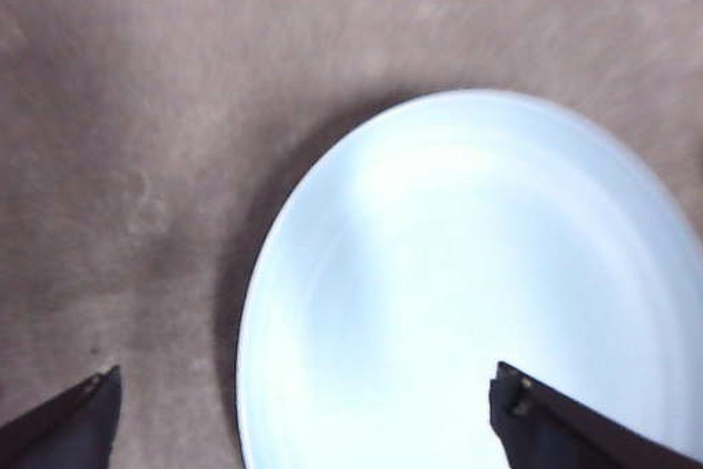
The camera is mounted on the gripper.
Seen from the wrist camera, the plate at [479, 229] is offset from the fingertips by 6.7 cm right.
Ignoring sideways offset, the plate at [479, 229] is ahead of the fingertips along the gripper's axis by 11.9 cm.
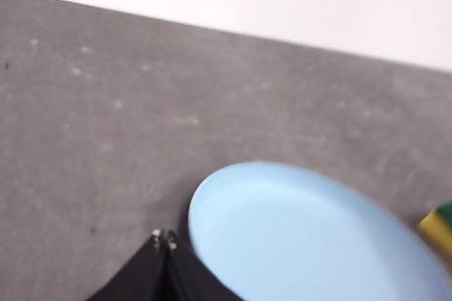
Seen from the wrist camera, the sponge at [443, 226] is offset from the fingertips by 25.5 cm right.
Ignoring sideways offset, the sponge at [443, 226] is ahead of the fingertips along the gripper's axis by 24.1 cm.
